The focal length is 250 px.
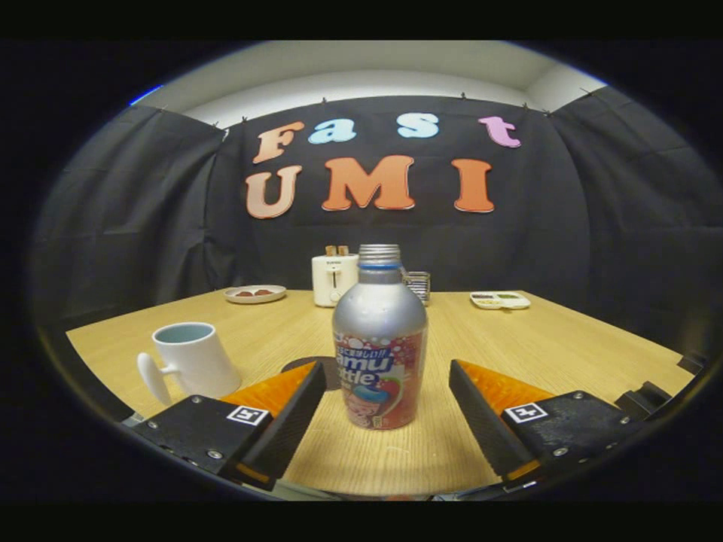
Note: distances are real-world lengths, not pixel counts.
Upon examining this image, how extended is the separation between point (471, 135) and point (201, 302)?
1258mm

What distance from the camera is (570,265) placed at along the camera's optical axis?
0.72 metres

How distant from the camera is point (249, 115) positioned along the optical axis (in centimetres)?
99.8

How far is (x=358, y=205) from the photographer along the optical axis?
929mm

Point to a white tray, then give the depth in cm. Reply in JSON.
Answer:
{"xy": [499, 301], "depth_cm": 56.1}

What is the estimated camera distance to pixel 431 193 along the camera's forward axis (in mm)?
869

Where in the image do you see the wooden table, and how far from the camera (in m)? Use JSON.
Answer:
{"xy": [568, 339], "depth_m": 0.293}

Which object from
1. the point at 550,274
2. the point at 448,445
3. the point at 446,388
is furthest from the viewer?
the point at 550,274

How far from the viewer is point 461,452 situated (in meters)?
0.12

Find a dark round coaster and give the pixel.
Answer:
(330, 376)

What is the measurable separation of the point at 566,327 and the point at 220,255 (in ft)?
4.06

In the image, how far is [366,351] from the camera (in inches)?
5.87

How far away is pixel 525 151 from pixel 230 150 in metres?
1.38

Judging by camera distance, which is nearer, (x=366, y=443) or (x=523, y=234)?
(x=366, y=443)

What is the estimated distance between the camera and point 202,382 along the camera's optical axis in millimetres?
195

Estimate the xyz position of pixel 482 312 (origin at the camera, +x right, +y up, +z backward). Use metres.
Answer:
(0.286, -0.112, -0.528)

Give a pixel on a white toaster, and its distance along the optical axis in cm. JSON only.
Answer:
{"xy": [334, 278], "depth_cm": 66.4}

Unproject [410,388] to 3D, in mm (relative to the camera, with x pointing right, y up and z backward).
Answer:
(36, -101, -162)

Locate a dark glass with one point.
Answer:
(418, 284)

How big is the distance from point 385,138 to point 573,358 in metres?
1.04

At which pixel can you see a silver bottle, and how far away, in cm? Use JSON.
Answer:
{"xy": [379, 339], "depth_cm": 14.6}

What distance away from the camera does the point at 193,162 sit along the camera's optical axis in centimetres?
85.6

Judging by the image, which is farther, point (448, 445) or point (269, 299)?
point (269, 299)
